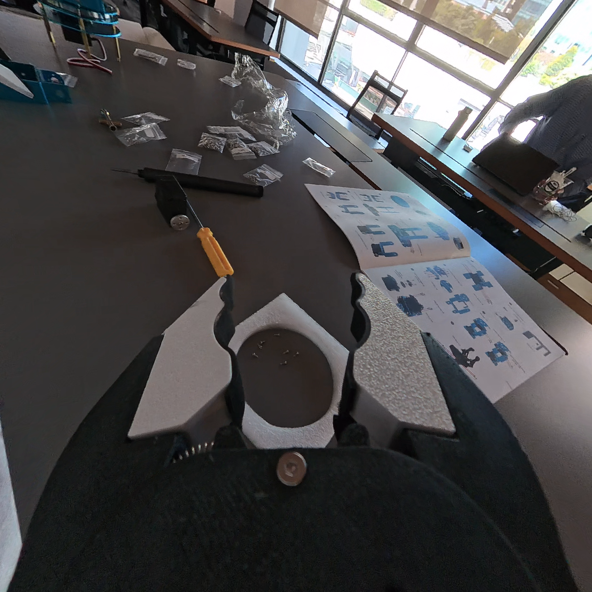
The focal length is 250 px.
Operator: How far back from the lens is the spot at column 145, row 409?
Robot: I'd estimate 7 cm.
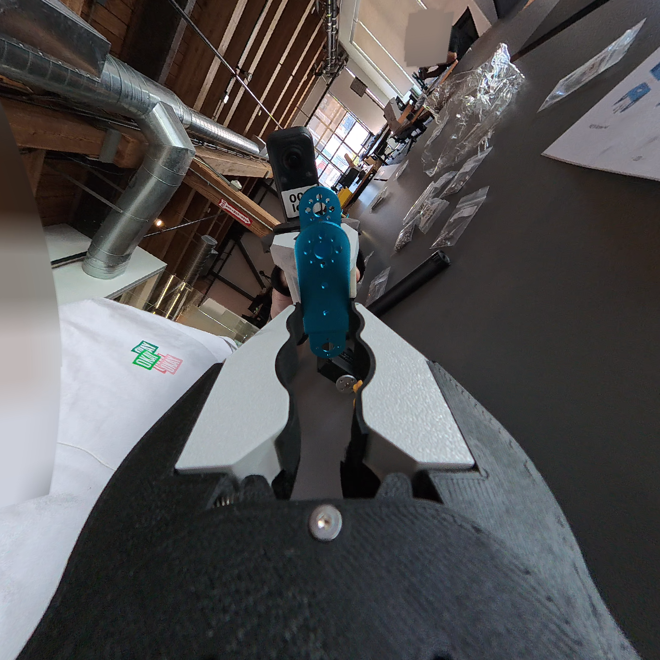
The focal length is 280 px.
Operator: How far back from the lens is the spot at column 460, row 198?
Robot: I'd estimate 31 cm.
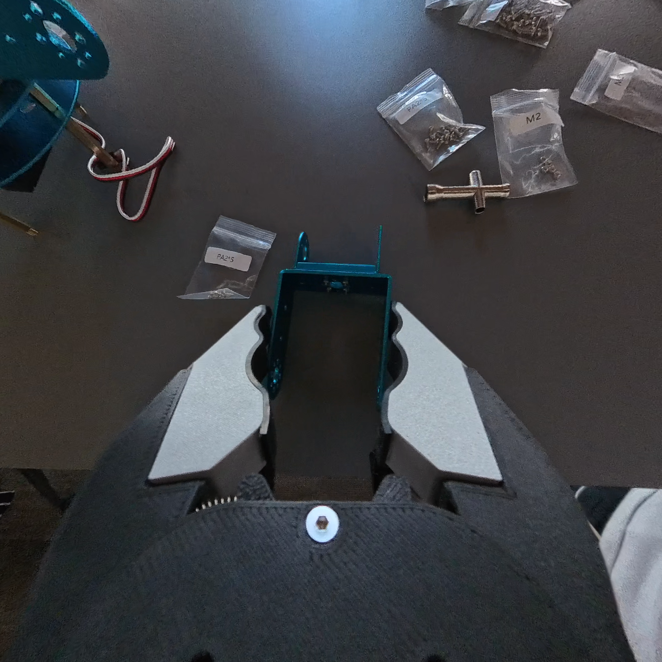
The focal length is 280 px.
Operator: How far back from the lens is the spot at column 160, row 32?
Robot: I'd estimate 22 cm.
